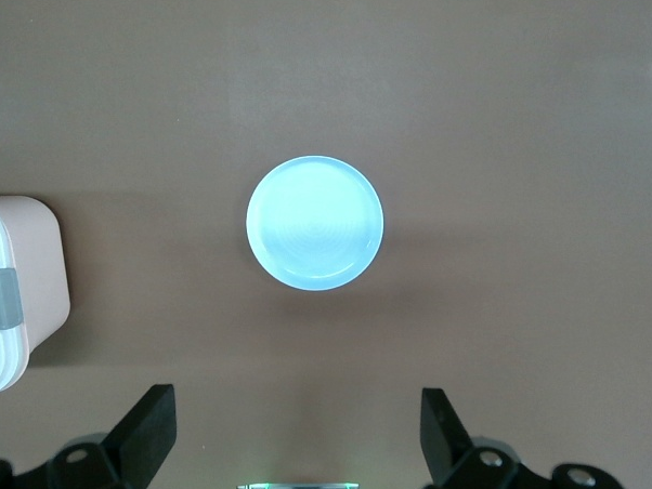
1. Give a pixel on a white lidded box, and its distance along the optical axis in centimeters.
(x=13, y=298), 44.6 centimetres
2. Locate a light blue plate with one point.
(x=315, y=222)
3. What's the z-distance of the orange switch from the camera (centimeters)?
I can't find the orange switch in this picture.
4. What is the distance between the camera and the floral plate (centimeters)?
This photo doesn't show any floral plate.
